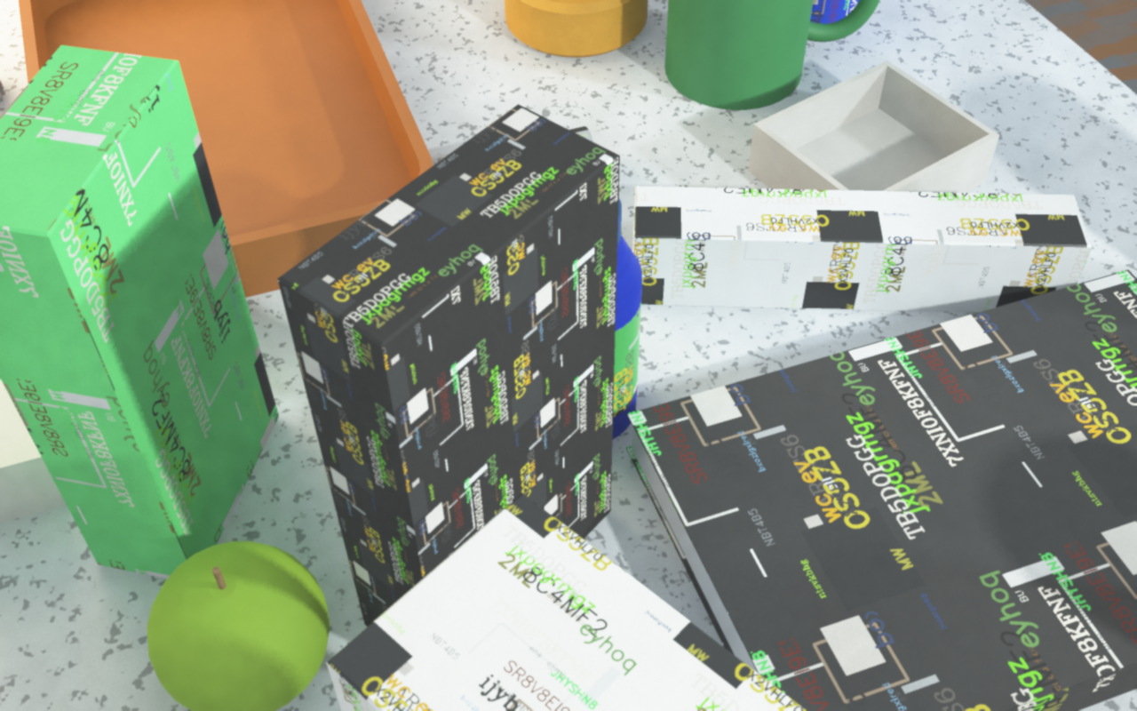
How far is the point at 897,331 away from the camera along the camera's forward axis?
0.57 metres

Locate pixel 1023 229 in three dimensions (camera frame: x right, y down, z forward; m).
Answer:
(0.200, -0.055, 0.555)

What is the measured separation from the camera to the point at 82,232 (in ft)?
1.21

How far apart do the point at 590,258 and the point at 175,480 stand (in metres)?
0.18

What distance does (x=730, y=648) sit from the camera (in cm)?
46.7

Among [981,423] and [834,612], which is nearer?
[834,612]

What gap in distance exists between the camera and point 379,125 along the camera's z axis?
2.210 feet

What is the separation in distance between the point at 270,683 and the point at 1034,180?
45.0cm

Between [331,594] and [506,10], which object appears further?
[506,10]

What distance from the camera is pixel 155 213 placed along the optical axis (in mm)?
409

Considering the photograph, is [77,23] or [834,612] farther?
[77,23]

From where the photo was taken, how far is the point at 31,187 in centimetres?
36.6

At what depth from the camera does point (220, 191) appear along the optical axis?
639 mm

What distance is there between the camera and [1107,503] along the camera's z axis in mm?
481

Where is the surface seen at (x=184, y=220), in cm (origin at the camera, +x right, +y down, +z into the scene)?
(-13.1, -4.6, 43.0)

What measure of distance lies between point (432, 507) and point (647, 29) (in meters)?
0.43

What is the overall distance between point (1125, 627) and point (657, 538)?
17.2cm

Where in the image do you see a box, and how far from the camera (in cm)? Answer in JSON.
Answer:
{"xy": [126, 309], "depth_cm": 40.1}
